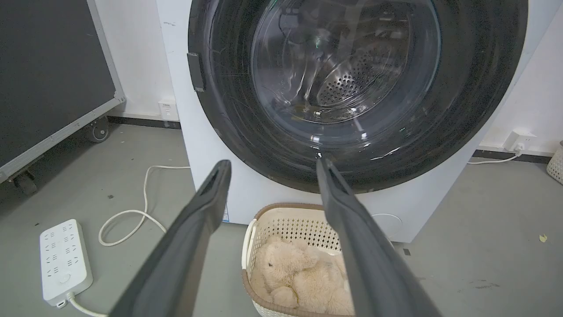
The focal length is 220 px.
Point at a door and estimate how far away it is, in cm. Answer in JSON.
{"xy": [246, 123], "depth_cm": 40.6}
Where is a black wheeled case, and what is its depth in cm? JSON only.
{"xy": [53, 79], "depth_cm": 71.6}
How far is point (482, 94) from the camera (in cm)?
31.4
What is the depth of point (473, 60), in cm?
29.9
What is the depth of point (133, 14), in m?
0.84
